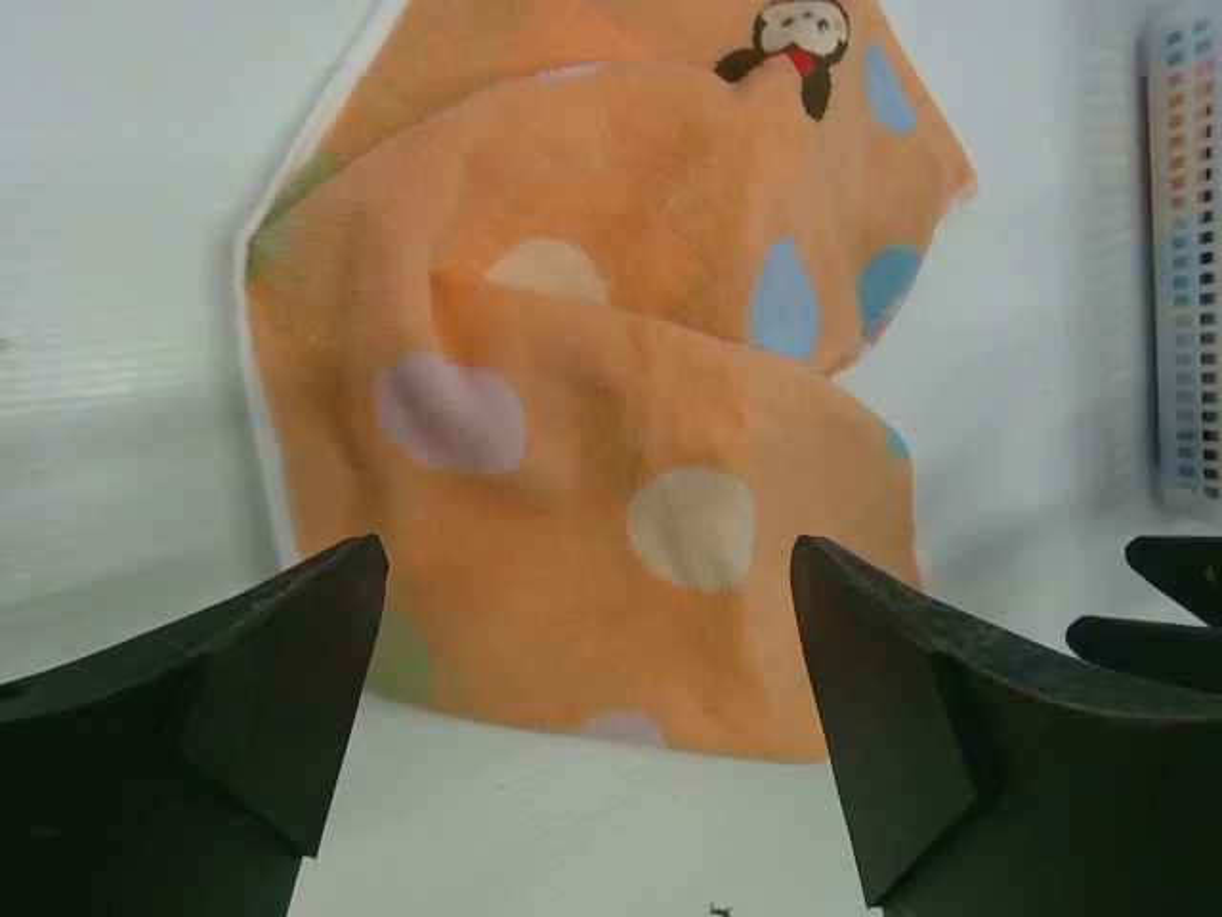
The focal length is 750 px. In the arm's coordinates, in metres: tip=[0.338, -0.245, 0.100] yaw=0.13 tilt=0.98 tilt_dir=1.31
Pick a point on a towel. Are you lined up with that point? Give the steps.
Towel: at (575, 258)
Spot straight below the gripper: (454, 519)
Error right in the image: about 0.037 m
Error up in the image: about 0.081 m
Image right, in the arm's axes = (cos(yaw), sin(yaw)) = (cos(0.13), sin(0.13)) = (0.992, 0.130)
Image up, in the arm's axes = (-sin(yaw), cos(yaw)) = (-0.130, 0.992)
Move = error right * image right + error up * image up = 0.037 * (0.992, 0.130) + 0.081 * (-0.130, 0.992) = (0.026, 0.085) m
New position = tip + move = (0.338, -0.245) + (0.026, 0.085) = (0.364, -0.160) m
Length of the move = sqrt(0.026^2 + 0.085^2) = 0.089 m
Lined up (within 0.02 m)? 0.089 >= 0.02, so no
